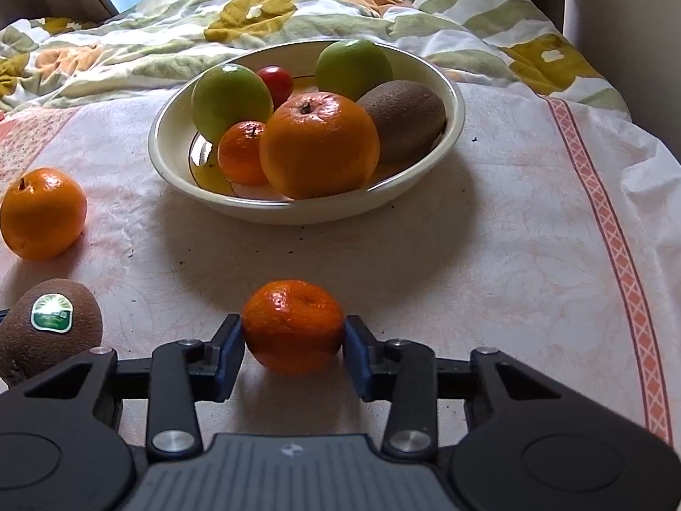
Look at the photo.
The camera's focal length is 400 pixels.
In image terms, the vertical direction the orange at (291,320) must move to reach the bowl at (177,149) is up.
Pushing the tangerine at (318,142) to the bowl at (177,149) moves it, in depth from the camera, farther
If the robot picked up the bowl at (177,149), it would carry it to the tangerine at (318,142) by moving it to the right in the frame.
The bowl at (177,149), as compared with the orange at (291,320), is found further to the left in the image.
the bowl at (177,149) is the destination; in depth from the camera, the orange at (291,320) goes farther
